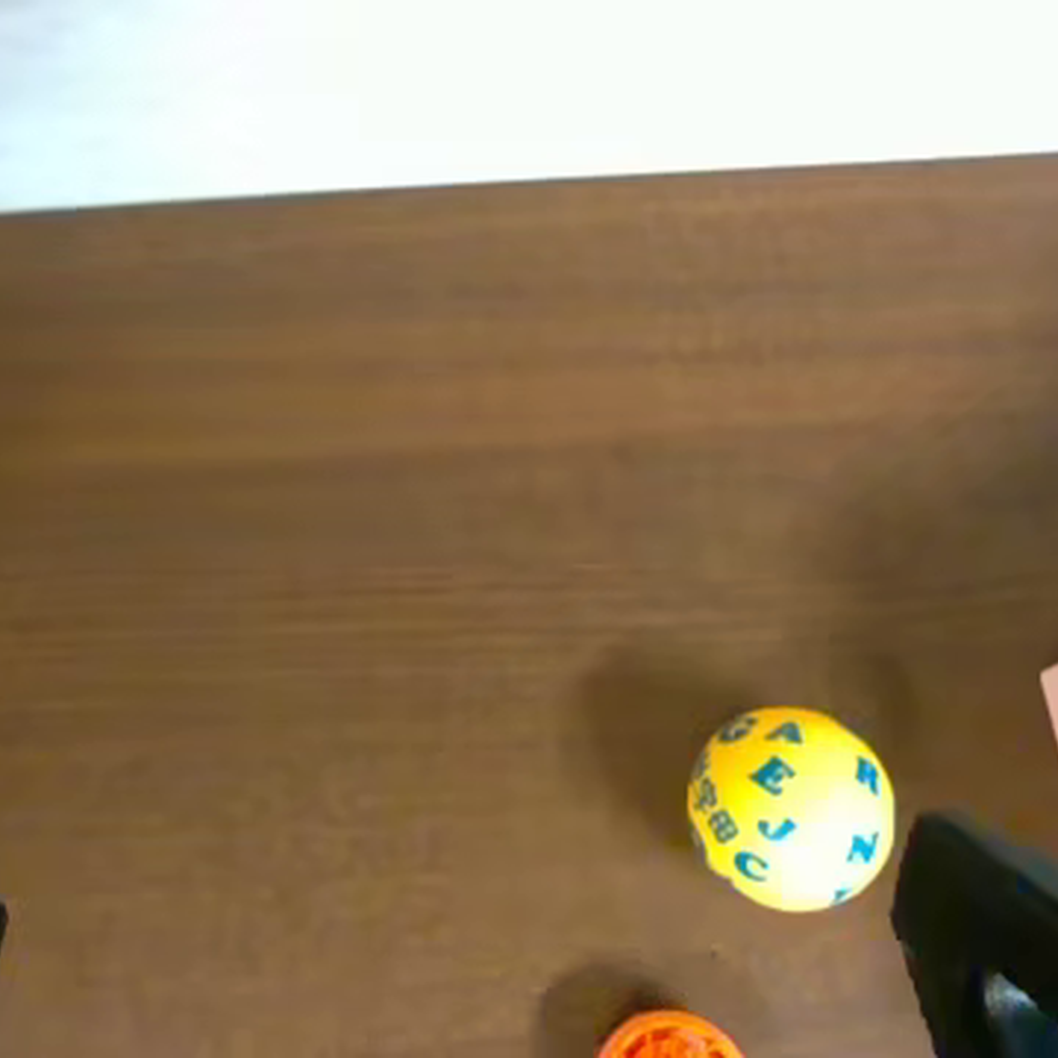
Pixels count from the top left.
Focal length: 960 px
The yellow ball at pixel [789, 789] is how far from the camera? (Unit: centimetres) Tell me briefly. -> It's 30.0cm away.
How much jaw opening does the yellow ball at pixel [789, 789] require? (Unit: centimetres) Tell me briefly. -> I'd estimate 6.3cm.
